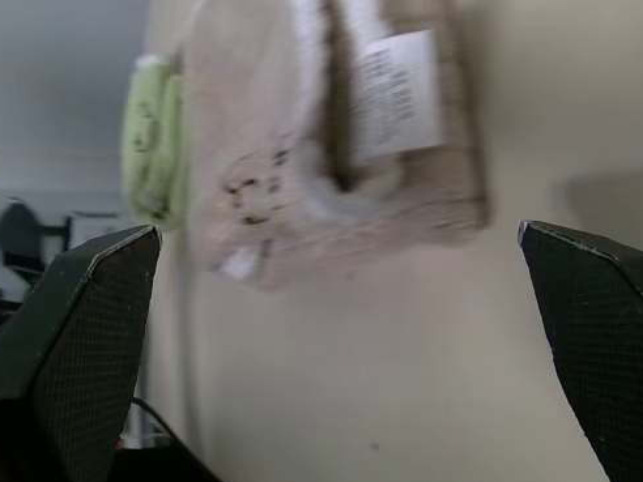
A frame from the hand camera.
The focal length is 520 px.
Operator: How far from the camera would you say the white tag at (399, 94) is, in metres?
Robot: Around 0.117 metres.
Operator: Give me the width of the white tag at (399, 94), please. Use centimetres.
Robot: Probably around 2.1 centimetres.
